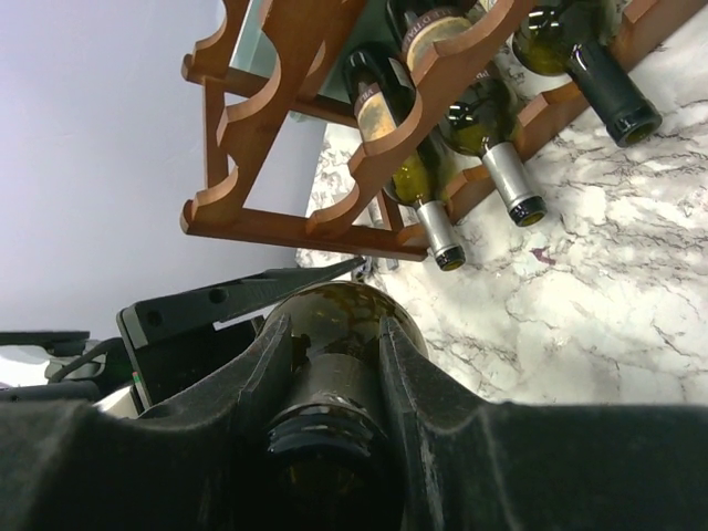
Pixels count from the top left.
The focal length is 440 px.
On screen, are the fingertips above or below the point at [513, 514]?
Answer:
above
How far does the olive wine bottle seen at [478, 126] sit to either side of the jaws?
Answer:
114 mm right
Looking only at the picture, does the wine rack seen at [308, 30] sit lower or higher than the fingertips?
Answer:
higher
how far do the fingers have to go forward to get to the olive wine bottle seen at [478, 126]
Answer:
258 mm
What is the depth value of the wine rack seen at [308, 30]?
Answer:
247 mm
